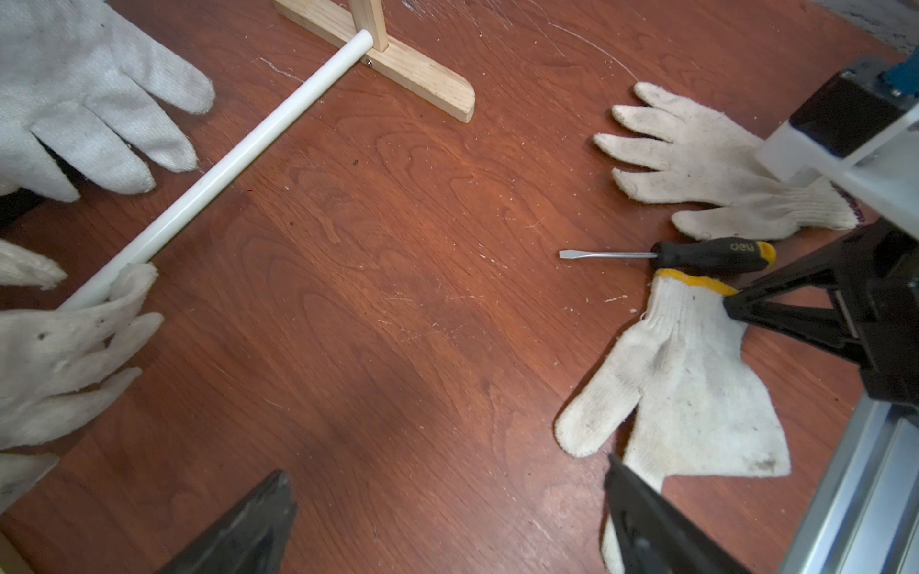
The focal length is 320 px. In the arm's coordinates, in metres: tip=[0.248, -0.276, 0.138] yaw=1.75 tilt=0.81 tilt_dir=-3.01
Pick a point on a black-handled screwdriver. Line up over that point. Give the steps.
Black-handled screwdriver: pixel (711, 253)
Going straight down, the gripper lands at: (444, 444)
Offset right in the image ~ 0.197 m
Offset up in the image ~ 0.124 m
Image right, in the arm's axes = (cos(yaw), sin(yaw)) = (cos(1.75), sin(1.75)) = (-0.178, 0.984)
Image up, in the arm's axes = (-sin(yaw), cos(yaw)) = (-0.984, -0.178)
Move = offset right * image right + offset up * image up = 0.197 * (-0.178, 0.984) + 0.124 * (-0.984, -0.178) = (-0.157, 0.172) m
Goal = tip + move = (0.248, -0.276) + (-0.157, 0.172) = (0.091, -0.104) m
Length of the move = sqrt((-0.157)**2 + 0.172**2) = 0.233 m
Lined up before the move (within 0.02 m)? 0.233 >= 0.02, so no
